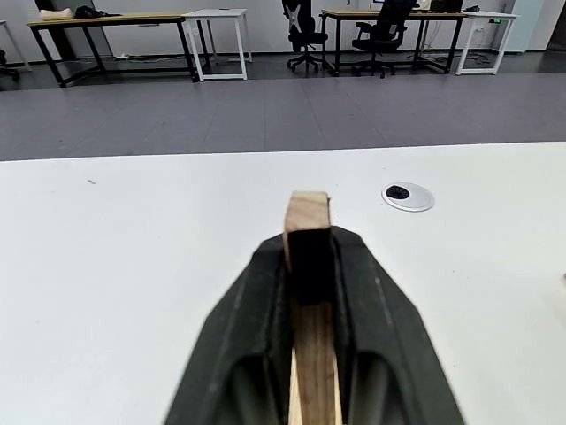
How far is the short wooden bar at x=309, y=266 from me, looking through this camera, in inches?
2.9in

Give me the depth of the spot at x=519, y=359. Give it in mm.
167mm

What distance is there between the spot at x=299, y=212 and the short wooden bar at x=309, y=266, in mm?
17mm

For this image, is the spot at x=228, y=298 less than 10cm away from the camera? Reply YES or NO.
YES

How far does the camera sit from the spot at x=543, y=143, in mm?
376mm

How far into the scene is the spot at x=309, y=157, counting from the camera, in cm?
35.9cm

